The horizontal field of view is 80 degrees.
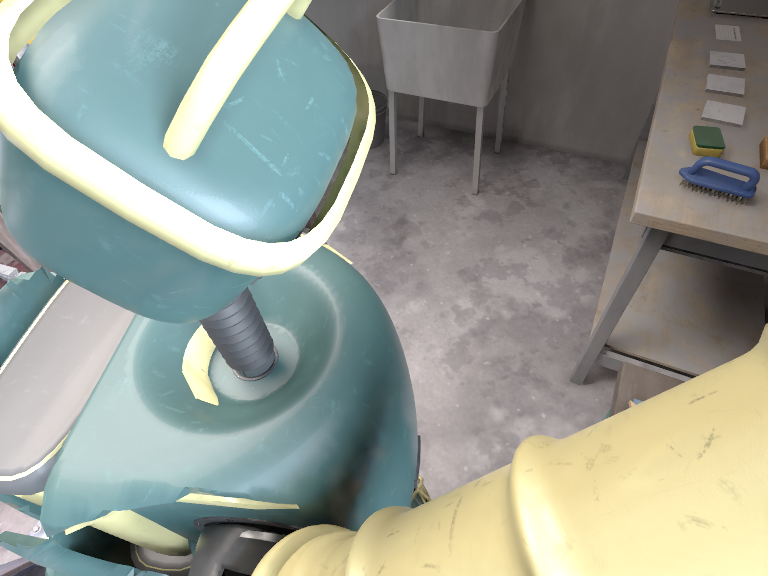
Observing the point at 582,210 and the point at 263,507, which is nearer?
the point at 263,507

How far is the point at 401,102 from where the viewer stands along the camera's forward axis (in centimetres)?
296.7

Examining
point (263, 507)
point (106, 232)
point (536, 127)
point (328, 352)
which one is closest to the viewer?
point (106, 232)

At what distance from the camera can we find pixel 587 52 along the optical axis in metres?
2.283

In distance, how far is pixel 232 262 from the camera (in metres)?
0.173

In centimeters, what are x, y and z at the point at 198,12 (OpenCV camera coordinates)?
(-7.8, -11.6, 19.2)

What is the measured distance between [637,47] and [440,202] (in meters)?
1.171

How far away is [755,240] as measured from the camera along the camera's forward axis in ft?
3.305

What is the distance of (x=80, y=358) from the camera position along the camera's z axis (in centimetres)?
42.4

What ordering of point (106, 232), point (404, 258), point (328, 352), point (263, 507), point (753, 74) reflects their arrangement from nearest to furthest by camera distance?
point (106, 232), point (263, 507), point (328, 352), point (753, 74), point (404, 258)

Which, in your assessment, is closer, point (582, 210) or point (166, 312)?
point (166, 312)

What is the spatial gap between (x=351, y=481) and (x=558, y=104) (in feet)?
8.704

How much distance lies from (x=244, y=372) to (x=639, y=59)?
2.543 metres

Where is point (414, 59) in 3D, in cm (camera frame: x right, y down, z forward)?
(13.9, -104.0, 207.9)

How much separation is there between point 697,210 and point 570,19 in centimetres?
160.5

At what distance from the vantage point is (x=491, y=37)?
1.857 metres

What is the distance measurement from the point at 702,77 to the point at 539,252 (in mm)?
957

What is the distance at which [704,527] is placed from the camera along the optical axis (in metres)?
0.150

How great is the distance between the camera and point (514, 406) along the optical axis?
1.739 metres

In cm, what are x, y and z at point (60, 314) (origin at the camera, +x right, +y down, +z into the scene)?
(-32.5, 2.7, 45.9)

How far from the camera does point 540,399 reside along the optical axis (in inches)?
68.91

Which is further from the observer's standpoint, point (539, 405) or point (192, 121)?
point (539, 405)

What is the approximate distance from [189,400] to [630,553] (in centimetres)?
33.0
